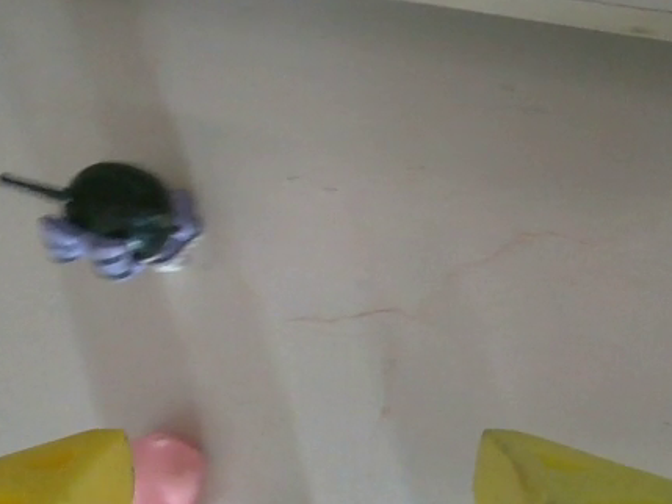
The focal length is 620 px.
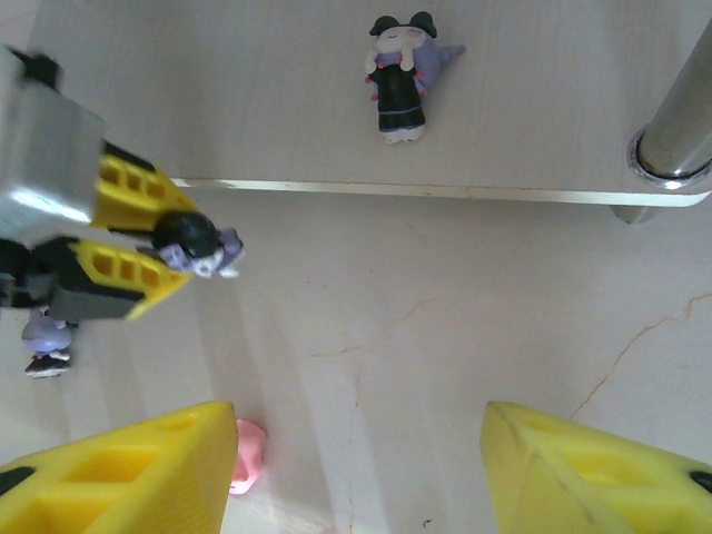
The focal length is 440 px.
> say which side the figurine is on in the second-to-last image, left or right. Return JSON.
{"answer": "left"}
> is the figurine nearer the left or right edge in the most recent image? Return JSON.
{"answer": "left"}
